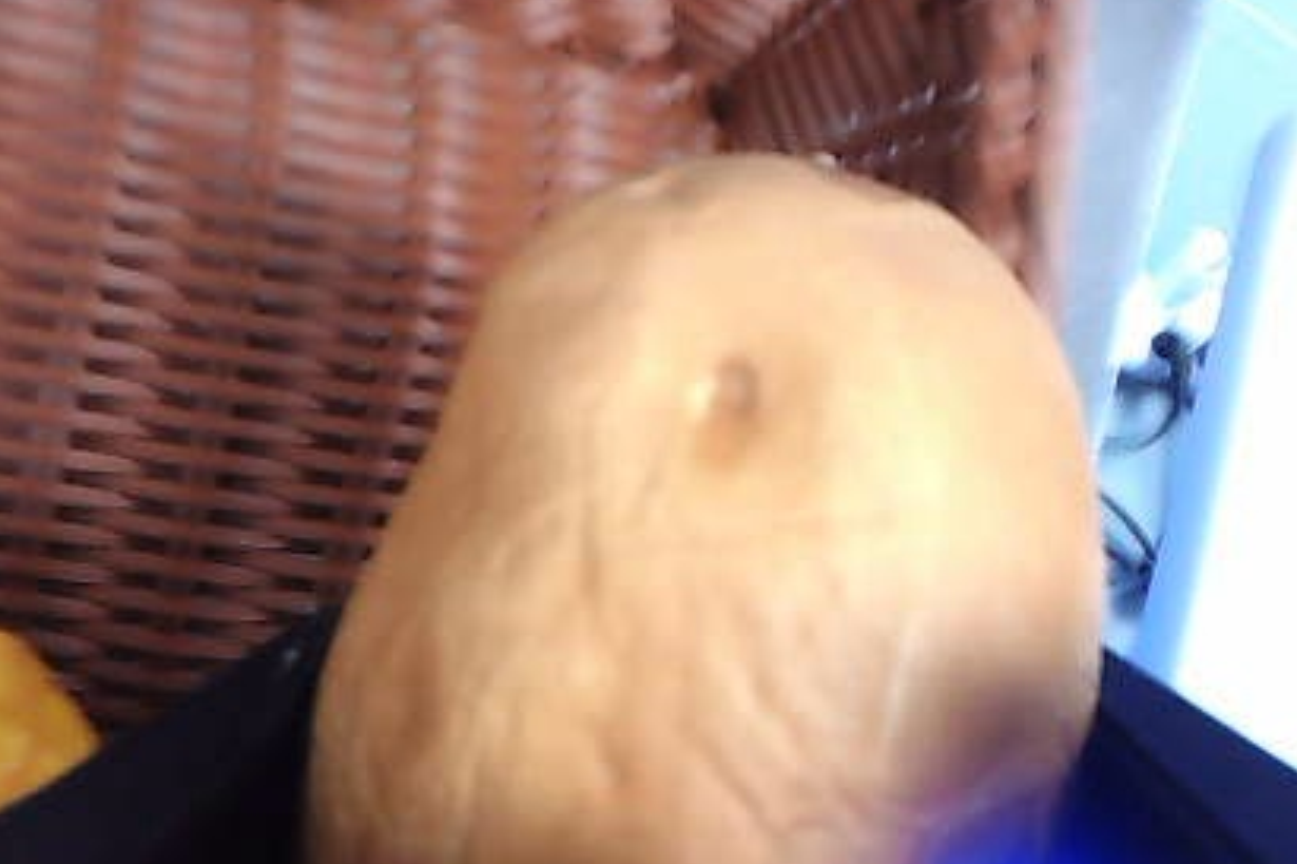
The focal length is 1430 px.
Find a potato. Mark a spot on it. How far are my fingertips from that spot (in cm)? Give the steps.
Where the fingertips would meet: at (668, 649), depth ≈ 13.3 cm
Potato: at (713, 675), depth ≈ 9.3 cm
Forward = object depth - fingertip depth = 9.3 - 13.3 = -4.0 cm
Right of the fingertips ≈ 0.3 cm
Down from the fingertips ≈ -0.6 cm
Straight-line distance = sqrt(forward^2 + right^2 + down^2) = sqrt((-4.0)^2 + 0.3^2 + (-0.6)^2) = 4.1 cm
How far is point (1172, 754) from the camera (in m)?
0.108
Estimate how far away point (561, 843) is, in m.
0.093
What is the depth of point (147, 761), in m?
0.107
